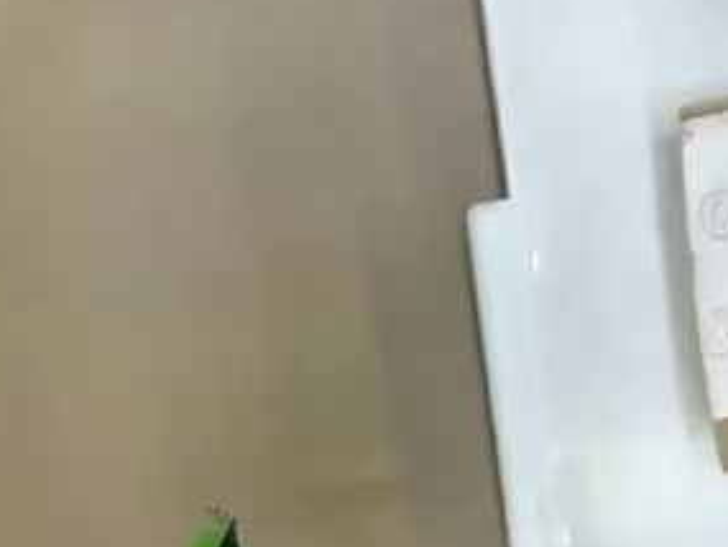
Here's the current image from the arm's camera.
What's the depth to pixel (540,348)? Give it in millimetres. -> 325
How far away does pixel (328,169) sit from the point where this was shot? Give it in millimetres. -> 327
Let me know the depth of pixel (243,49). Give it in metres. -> 0.321
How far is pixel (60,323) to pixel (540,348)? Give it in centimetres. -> 17.6
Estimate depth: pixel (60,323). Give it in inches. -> 13.0
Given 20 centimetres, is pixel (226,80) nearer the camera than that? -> No
